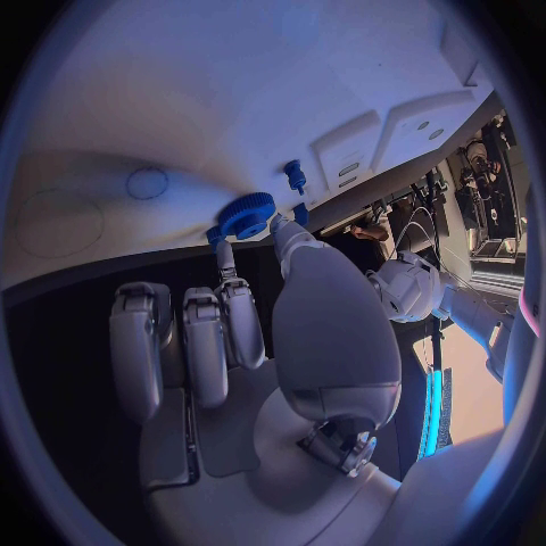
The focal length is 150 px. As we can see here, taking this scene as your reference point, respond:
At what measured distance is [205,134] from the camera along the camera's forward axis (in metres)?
0.057

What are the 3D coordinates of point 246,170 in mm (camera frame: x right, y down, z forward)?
(-16, -57, 97)

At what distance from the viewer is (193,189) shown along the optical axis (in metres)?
0.090

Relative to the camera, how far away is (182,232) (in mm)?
134

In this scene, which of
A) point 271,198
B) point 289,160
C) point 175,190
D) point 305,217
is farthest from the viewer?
point 305,217

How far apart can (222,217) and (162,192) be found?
0.221 ft

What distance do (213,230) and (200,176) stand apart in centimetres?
7.9

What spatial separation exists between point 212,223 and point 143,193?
0.084 m

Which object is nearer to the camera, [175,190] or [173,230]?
[175,190]

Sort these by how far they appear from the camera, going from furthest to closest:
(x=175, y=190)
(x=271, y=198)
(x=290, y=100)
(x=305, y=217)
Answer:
(x=305, y=217)
(x=271, y=198)
(x=175, y=190)
(x=290, y=100)

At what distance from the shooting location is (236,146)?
0.073 meters

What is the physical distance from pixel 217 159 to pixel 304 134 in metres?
0.056

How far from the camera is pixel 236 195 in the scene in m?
0.122

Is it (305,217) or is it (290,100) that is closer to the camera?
(290,100)

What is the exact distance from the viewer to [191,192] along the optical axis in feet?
0.298

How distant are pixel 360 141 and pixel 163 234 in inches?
6.97

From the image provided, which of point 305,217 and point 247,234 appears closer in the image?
point 247,234

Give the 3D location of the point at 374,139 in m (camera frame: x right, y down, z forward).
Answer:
(0.089, -0.090, 0.092)

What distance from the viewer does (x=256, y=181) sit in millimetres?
115

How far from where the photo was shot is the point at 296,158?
10.6cm

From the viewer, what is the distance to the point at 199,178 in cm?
8.3

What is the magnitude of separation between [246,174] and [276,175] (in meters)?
0.031

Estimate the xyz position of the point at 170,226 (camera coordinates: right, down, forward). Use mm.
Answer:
(-84, -31, 113)
